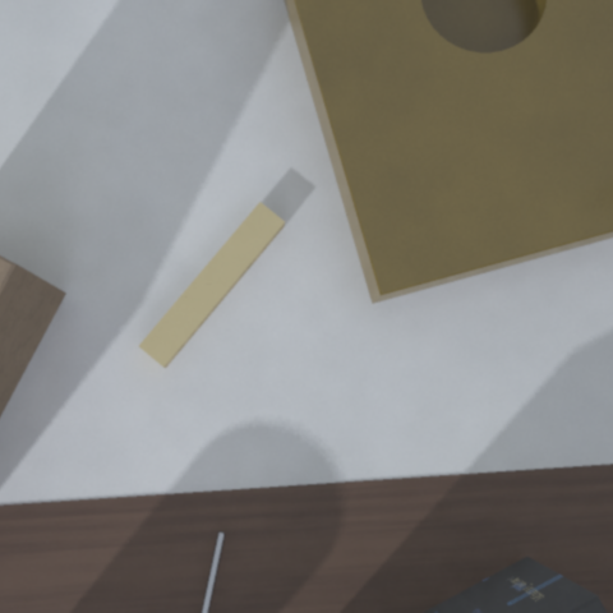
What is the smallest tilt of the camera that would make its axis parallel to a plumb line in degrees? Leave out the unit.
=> 7
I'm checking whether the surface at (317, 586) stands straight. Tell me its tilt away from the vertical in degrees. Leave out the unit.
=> 90
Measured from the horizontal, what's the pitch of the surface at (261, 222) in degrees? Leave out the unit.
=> 0
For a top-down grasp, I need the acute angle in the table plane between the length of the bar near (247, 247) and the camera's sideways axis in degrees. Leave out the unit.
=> 51
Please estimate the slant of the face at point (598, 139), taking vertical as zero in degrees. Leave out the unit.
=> 90
